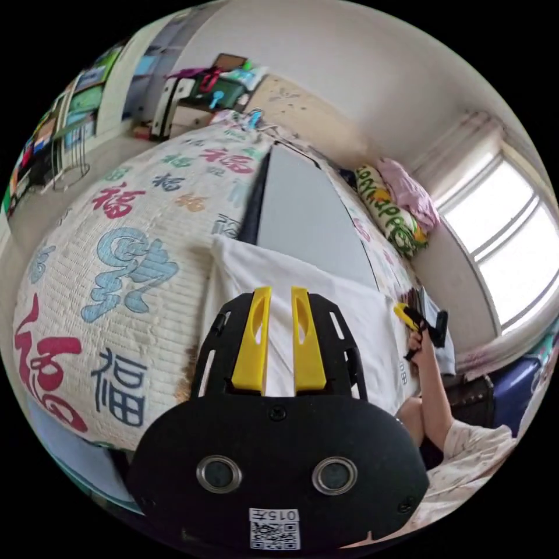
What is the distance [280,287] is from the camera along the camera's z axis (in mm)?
457

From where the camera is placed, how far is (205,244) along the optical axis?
0.47 meters

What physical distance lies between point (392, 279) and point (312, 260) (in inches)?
38.32

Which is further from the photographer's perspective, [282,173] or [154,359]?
[282,173]

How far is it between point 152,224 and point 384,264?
157.1 centimetres

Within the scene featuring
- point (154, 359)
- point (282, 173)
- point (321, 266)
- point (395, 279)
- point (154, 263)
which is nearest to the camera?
point (154, 359)

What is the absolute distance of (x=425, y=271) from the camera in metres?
2.01

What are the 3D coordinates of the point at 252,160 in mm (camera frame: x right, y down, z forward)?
(-214, -911, 977)

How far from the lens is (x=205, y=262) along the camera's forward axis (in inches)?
17.45

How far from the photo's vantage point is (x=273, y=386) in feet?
1.04

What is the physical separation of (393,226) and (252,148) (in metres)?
1.91

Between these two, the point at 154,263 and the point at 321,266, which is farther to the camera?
the point at 321,266

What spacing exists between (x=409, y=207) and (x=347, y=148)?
6.147 feet

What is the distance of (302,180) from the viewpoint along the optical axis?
1.14 metres

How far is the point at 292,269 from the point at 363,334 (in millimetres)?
360

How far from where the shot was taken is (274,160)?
3.653ft

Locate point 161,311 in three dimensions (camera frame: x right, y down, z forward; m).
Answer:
(-0.282, 0.060, 0.321)

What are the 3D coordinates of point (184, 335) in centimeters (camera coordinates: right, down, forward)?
(-22.3, 11.2, 33.0)

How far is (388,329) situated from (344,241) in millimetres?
561

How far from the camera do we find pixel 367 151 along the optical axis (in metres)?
2.43

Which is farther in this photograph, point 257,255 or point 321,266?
point 321,266

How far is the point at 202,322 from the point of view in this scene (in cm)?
36.4

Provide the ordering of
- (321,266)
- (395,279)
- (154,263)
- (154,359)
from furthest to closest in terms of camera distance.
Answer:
1. (395,279)
2. (321,266)
3. (154,263)
4. (154,359)
